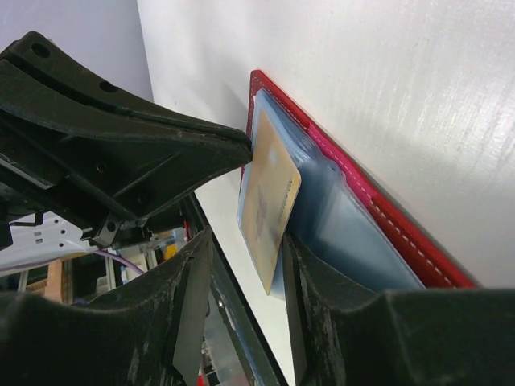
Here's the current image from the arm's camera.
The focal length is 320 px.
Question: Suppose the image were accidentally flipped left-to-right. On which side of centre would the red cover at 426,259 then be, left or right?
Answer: Left

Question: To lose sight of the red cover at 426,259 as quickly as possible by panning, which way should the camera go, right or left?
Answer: Left

